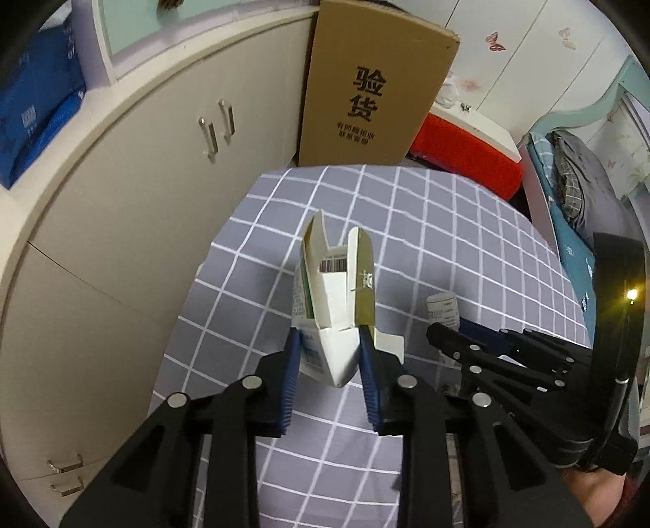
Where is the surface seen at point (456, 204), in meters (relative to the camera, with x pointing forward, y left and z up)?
(0.262, -0.155, 0.080)

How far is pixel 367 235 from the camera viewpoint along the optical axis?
0.409 feet

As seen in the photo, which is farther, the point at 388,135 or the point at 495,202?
the point at 388,135

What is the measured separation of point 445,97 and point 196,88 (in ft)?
3.94

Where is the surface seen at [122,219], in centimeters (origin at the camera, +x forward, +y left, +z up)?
(28.3, 31.4, 8.0)

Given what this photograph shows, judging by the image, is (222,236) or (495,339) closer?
(495,339)

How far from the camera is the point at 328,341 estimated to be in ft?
0.32

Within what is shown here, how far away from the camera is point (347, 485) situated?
141mm

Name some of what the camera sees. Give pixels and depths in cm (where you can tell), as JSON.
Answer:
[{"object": "bed", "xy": [588, 202]}, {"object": "tall brown cardboard box", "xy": [374, 94], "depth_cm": 69.3}, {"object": "grey checked tablecloth", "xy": [447, 227], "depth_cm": 24.5}]

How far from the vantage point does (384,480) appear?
144 millimetres

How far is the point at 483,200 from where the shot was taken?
276 millimetres

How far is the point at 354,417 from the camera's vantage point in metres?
0.16

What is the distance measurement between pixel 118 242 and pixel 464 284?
0.47 meters

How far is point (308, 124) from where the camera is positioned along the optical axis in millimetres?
894

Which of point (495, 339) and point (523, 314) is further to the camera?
point (523, 314)

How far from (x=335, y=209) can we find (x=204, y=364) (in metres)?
0.18

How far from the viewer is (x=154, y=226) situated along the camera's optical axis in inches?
14.72

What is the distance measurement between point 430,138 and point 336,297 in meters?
1.33
